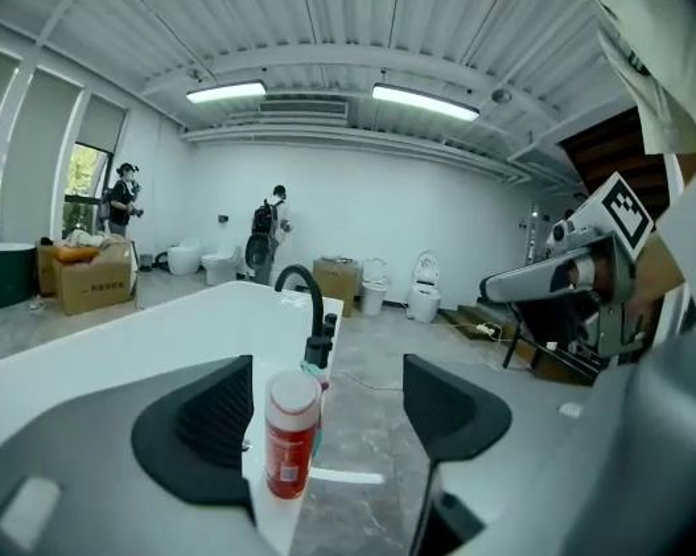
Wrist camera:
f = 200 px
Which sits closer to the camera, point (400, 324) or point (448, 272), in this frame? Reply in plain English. Going with point (400, 324).
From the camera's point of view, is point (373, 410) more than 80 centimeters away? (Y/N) Y
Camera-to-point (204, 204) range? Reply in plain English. It's 297 centimeters away.
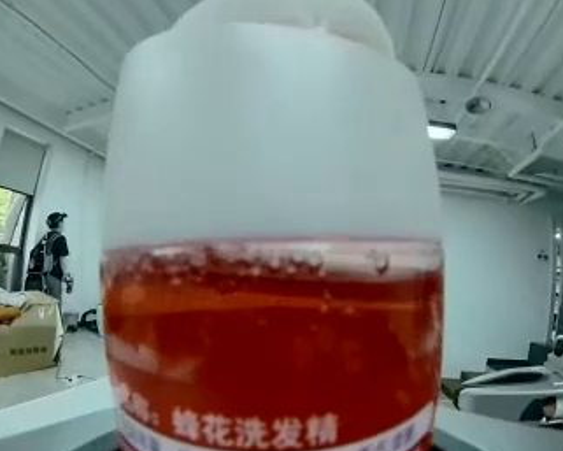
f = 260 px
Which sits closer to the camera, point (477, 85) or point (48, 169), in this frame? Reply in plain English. Going with point (477, 85).
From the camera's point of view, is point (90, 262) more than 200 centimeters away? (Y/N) Y
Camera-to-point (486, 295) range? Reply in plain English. It's 286 centimeters away.
